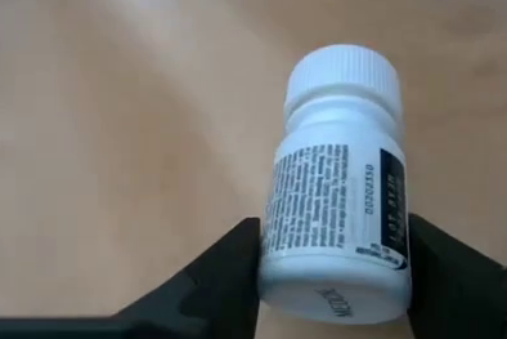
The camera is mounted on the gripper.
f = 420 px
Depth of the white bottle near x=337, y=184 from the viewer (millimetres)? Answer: 93 mm.
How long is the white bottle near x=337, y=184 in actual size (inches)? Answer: 2.9 in.
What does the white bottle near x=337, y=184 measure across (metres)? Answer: 0.032 m.
